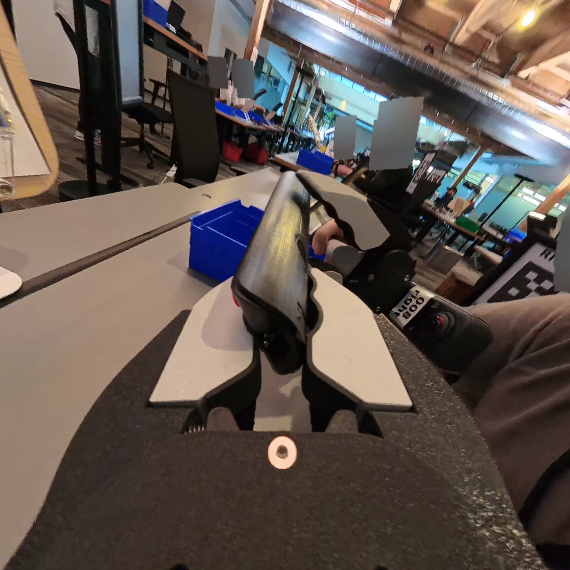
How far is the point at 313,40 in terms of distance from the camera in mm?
4835

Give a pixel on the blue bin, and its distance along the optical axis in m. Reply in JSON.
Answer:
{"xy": [222, 240], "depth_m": 0.413}

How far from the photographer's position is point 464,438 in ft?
0.18

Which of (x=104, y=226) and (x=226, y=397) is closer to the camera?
(x=226, y=397)

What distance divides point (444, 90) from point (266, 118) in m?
3.54

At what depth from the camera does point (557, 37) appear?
3360 millimetres

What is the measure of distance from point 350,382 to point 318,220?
3.392 ft

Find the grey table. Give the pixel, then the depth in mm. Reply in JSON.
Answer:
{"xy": [92, 308], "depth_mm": 322}

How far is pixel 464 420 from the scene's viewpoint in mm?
60

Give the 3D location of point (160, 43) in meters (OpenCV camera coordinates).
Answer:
(-0.929, -1.799, 1.780)

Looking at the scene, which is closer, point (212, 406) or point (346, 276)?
point (212, 406)

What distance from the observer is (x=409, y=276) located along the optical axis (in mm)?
228

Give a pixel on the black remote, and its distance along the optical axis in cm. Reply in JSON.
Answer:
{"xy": [274, 271], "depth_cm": 8.9}

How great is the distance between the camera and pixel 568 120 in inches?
162.63

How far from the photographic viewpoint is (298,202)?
5.83 inches

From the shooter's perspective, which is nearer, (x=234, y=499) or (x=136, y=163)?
(x=234, y=499)

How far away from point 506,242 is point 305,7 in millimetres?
5523

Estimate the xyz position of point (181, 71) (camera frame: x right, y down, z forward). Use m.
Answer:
(-1.137, -2.344, 2.628)

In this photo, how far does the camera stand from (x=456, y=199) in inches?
168.35

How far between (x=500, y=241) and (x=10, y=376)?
5.74 metres
